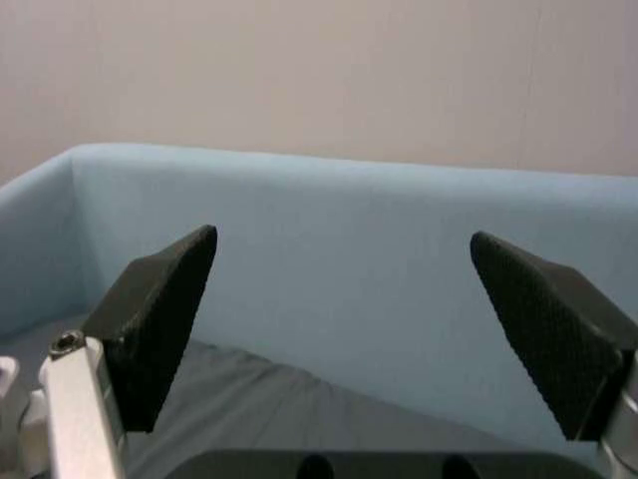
In terms of distance to the camera, between pixel 200,365 and pixel 174,425 the larger belongs to pixel 200,365.
Looking through the camera, pixel 342,43 is about 26 inches away.
Relative to the camera, pixel 323,422 sits at a depth of 22 inches.
From the lens, pixel 224,254 is about 24 inches away.
From the viewpoint of this photo, pixel 566,80 is 22 inches away.
The camera sees pixel 278,168 at a depth of 22 inches.
